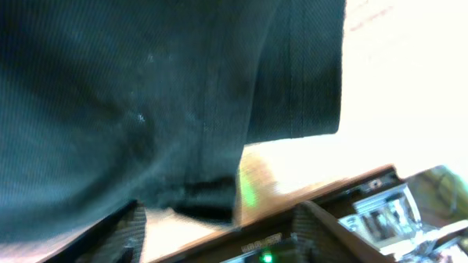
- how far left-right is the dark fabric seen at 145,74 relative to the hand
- left: 28 millimetres
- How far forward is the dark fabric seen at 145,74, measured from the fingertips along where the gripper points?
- around 22 millimetres
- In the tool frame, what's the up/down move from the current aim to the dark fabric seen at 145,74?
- up: 47 millimetres
